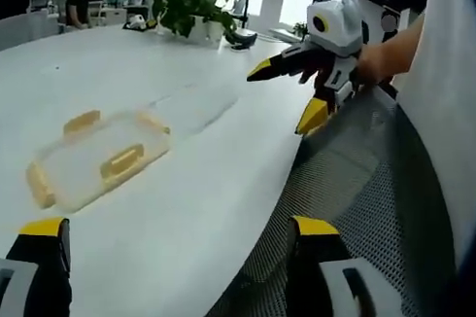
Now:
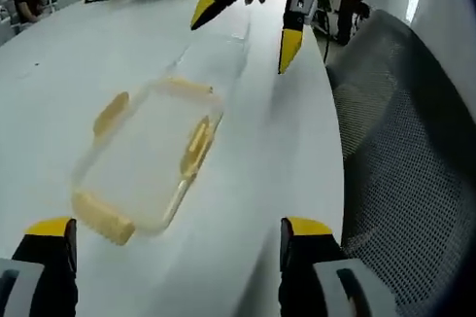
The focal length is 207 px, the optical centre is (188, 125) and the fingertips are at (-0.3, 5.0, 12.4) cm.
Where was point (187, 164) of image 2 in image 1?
[107, 173]
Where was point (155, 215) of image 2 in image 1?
[73, 199]
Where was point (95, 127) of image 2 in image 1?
[66, 126]
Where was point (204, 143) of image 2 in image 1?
[132, 165]
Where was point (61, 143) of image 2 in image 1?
[42, 130]
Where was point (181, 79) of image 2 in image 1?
[148, 115]
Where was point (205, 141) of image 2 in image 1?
[133, 164]
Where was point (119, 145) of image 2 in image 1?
[78, 146]
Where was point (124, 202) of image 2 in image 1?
[59, 182]
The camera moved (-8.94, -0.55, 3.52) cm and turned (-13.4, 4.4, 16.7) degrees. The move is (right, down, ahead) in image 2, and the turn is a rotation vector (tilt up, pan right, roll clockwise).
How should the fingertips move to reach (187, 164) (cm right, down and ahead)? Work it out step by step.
Match in image 1: (107, 173)
Lens distortion: small
Corrected for the turn = (107, 173) rotated by (13.4, -4.4, -16.7) degrees = (102, 148)
Disparity in x = 102 - 187 = -85 px
Pixels from centre = 102 - 188 = -86 px
Depth = (focal length * move right - pixels from centre * move ahead) / disparity = (207 * (-8.94) - (-86) * 3.52) / (-85) = (-1850.58 - (-302.72)) / (-85) = -1547.86 / (-85) = 18.2 cm
Right of the camera = (x - centre x) * depth / focal length = (187 - 188) * 18.2 / 207 = -0.1 cm
Down from the camera = (y - centre y) * depth / focal length = (164 - 125) * 18.2 / 207 = 3.4 cm
From the fingertips = (right, down, depth) - fingertips = (-0.1, 3.4, 18.2) - (-0.3, 5.0, 12.4) = (0.2, -1.6, 5.8) cm
Between the fingers? no
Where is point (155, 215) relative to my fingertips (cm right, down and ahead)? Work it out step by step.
Match in image 1: (73, 199)
Lens distortion: too large to triangulate
Depth ~ 16.4 cm
Right of the camera ~ -2.8 cm
Down from the camera ~ 7.7 cm
From the fingertips = (right, down, depth) - fingertips = (-2.8, 7.7, 16.4) - (-0.3, 5.0, 12.4) = (-2.5, 2.7, 4.0) cm
Between the fingers? no
